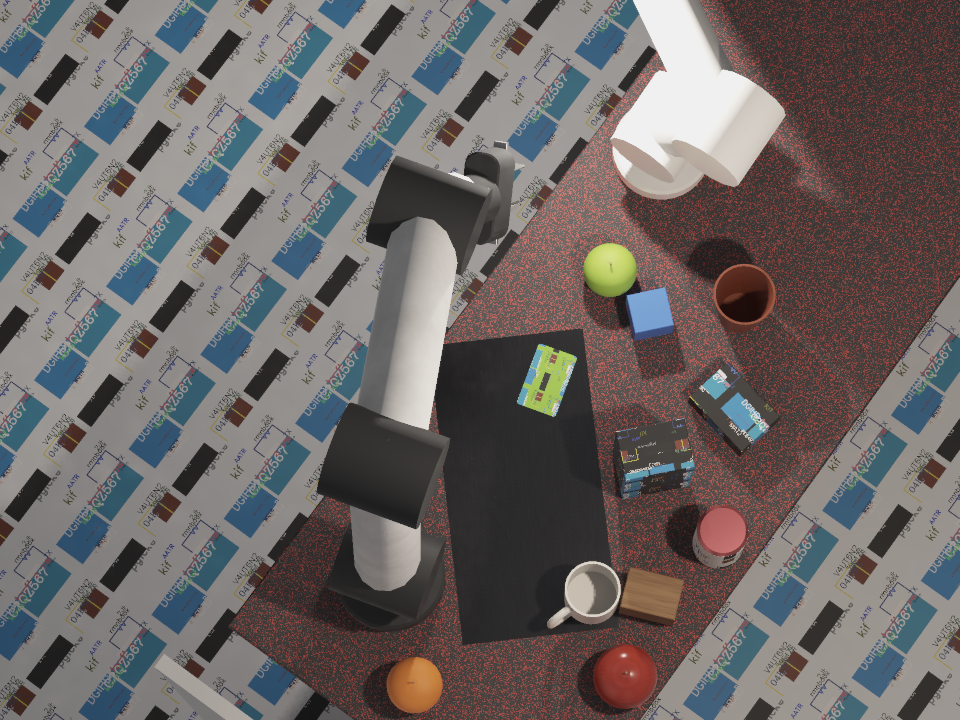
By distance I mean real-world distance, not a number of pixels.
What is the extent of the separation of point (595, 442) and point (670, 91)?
18.60 inches

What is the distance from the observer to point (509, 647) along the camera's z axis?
4629mm

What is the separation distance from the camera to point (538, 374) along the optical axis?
15.410 ft

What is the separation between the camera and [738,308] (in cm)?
470.8

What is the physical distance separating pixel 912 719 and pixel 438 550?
1.038 metres

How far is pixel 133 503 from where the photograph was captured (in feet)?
17.354

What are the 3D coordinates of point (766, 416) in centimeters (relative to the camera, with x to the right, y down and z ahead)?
(37.3, 7.4, 464.3)

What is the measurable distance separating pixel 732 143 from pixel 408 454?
68.9 centimetres

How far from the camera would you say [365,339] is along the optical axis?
533.4cm

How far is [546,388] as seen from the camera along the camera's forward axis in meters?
4.693

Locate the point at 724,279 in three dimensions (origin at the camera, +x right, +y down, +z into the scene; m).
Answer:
(0.317, -0.104, 4.628)

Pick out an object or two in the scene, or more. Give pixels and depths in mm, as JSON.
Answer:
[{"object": "box", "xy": [733, 409], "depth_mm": 4646}]

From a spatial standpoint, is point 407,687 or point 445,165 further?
point 445,165

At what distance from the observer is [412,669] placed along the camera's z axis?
4561 millimetres

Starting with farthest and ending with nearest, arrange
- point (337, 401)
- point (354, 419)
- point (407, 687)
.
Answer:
point (337, 401) → point (407, 687) → point (354, 419)

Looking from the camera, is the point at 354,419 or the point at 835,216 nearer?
the point at 354,419

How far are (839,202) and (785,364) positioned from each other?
0.232m

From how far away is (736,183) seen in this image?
174.28 inches
